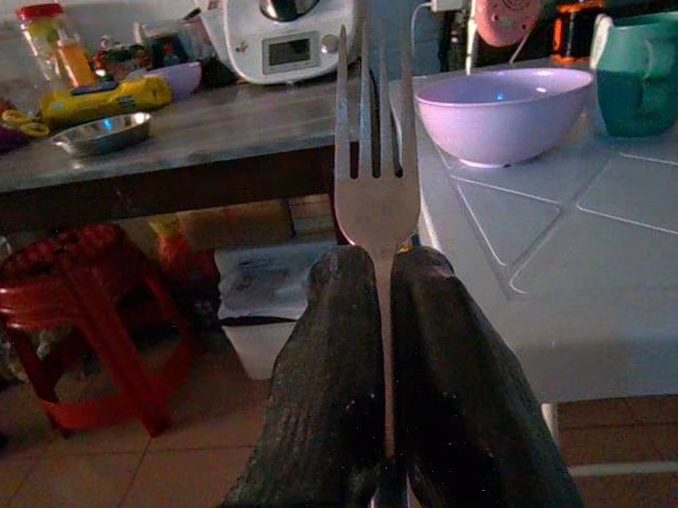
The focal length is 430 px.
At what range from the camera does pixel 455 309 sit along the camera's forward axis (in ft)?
0.23

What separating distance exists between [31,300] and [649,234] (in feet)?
3.44

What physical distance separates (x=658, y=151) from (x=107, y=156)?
672 millimetres

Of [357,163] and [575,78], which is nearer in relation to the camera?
[357,163]

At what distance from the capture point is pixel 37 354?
1.02 meters

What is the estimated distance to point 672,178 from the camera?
307mm

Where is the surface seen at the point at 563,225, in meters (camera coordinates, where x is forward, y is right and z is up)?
(0.274, 0.146, 0.014)

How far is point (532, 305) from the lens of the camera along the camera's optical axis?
8.43 inches

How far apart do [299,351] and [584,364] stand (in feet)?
0.56

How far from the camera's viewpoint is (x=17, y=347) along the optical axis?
96.9 cm

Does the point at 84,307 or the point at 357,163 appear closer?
the point at 357,163

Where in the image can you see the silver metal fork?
[378,212]

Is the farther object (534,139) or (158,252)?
(158,252)

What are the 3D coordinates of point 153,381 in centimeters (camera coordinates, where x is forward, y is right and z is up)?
(103.8, -44.1, -32.3)

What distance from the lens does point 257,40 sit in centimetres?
89.8

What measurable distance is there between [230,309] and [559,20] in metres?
0.88

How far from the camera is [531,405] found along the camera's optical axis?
6.1 cm

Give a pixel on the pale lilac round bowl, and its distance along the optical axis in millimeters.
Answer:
(504,111), 308 millimeters

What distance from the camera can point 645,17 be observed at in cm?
37.3
